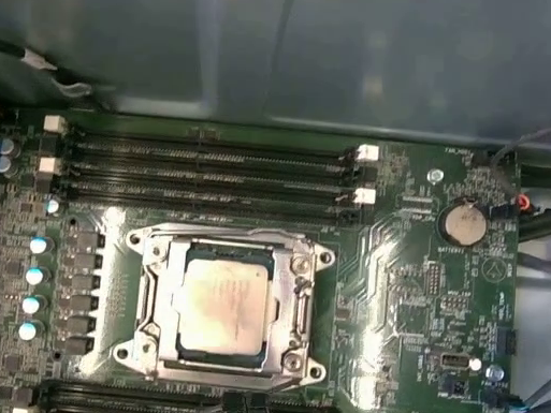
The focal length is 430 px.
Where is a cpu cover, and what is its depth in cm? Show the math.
Location: (301, 297)
Edge pixels: (212, 385), (225, 228)
Span in pixels = sqrt((225 - 212)^2 + (385 - 228)^2) = 158 px
Real span ≈ 7.6 cm
Distance = focal length * real span / span in pixels = 430 * 7.6 / 158 = 20.7 cm
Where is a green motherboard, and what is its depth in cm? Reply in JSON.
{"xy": [414, 265], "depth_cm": 21.0}
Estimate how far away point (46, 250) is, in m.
0.205
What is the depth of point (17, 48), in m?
0.166
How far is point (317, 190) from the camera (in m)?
0.210
